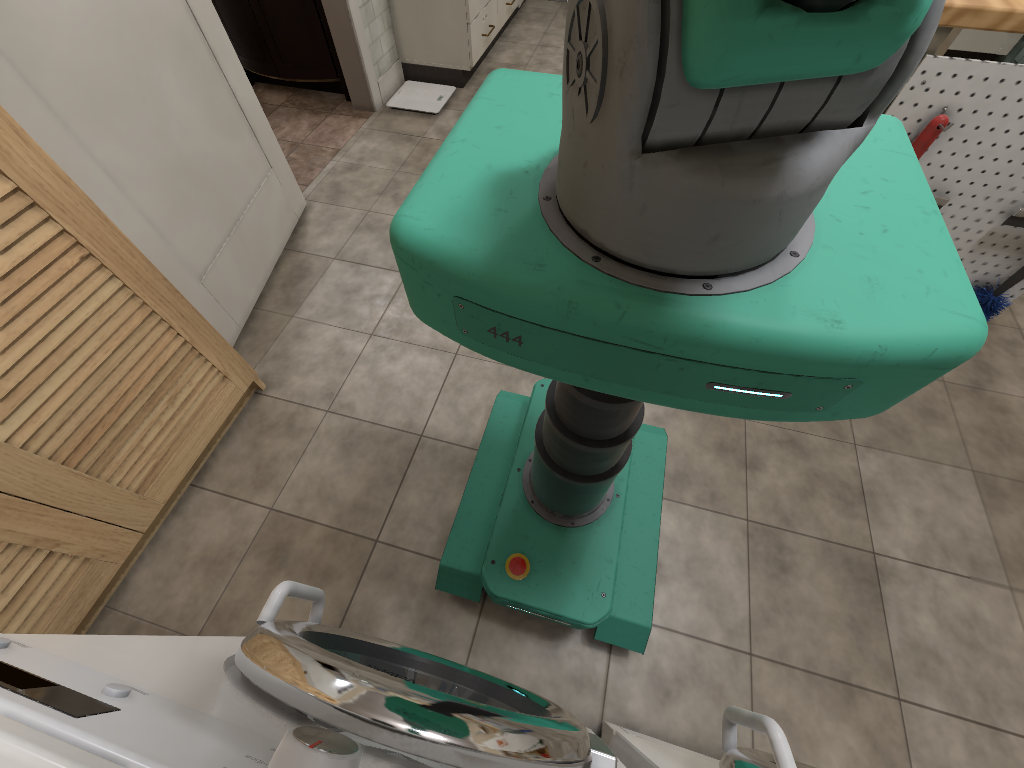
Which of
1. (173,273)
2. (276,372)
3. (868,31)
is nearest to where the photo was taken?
(868,31)

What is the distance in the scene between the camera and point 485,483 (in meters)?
1.002

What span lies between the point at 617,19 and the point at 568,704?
1098mm

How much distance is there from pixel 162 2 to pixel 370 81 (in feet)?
3.889

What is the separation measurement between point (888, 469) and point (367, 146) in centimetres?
241.4

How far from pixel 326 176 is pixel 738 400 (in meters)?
2.133

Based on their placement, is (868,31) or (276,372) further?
(276,372)

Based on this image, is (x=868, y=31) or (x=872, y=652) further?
(x=872, y=652)

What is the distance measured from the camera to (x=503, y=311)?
0.270m

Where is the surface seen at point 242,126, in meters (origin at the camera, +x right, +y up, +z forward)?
(-0.894, 0.854, 1.370)

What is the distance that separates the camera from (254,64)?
2.167 m

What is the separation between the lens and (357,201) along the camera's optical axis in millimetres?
1796

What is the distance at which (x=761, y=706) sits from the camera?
0.879m

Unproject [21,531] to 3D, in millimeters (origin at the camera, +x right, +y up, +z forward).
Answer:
(-893, -268, 752)

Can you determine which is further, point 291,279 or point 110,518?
point 291,279

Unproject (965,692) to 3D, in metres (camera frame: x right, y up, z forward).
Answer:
(0.978, -0.665, 0.891)

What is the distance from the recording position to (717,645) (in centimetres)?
93.6

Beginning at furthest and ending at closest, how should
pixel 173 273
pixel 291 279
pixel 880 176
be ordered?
pixel 291 279 → pixel 173 273 → pixel 880 176

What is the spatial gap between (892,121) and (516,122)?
312 mm

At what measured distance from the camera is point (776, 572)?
1016 millimetres

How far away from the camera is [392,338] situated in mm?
1400

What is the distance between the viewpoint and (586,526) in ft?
2.767

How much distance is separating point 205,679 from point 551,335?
44.9cm
